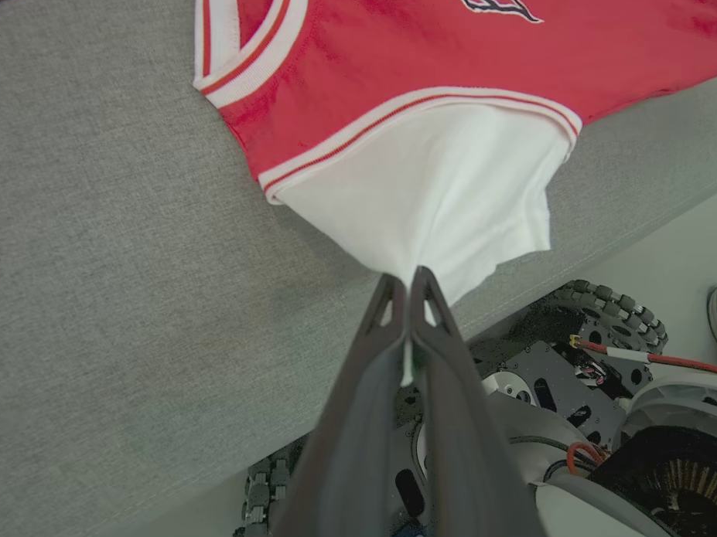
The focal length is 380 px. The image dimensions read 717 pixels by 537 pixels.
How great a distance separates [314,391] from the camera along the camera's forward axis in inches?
9.23

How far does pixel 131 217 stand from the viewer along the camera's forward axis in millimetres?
203

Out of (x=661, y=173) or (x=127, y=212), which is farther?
(x=661, y=173)

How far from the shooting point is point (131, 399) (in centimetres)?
20.7

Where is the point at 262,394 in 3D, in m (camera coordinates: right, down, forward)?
(-0.054, 0.073, 0.225)

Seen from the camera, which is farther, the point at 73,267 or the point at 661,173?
the point at 661,173

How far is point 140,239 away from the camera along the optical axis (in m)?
0.204

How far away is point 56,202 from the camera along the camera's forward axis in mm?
195

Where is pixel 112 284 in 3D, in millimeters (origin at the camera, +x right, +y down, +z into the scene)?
(-124, 8, 202)

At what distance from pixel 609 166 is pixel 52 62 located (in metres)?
0.373

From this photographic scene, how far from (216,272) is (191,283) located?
0.53 inches

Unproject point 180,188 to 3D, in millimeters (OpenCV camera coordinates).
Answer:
(-93, -42, 208)

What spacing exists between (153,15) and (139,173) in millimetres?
86

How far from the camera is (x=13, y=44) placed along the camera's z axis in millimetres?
190

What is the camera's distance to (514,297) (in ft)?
0.876

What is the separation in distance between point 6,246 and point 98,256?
0.131 ft

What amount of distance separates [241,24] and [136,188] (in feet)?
0.334

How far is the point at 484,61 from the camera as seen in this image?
0.221 m

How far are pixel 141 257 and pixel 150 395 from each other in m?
0.073

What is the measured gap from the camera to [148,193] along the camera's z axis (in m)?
0.204

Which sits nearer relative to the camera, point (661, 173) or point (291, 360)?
point (291, 360)
